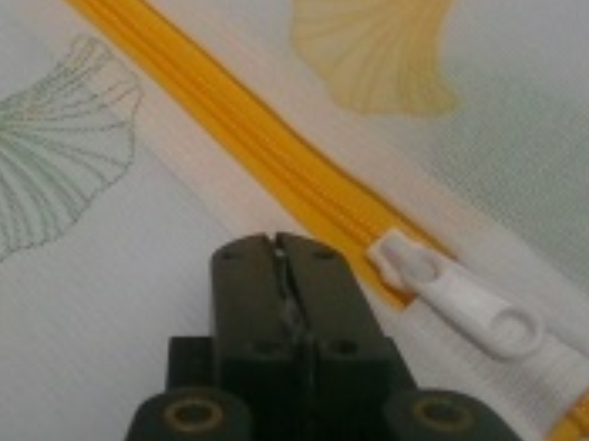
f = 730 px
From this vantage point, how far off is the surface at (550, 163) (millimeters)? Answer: 119 mm
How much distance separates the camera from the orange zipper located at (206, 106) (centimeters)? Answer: 12.9 cm
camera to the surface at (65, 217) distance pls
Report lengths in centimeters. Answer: 12.2 cm
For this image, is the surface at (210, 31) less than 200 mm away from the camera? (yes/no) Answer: yes
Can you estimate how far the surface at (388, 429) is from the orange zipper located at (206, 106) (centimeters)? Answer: 7.7 cm
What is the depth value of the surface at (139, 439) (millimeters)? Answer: 65 mm
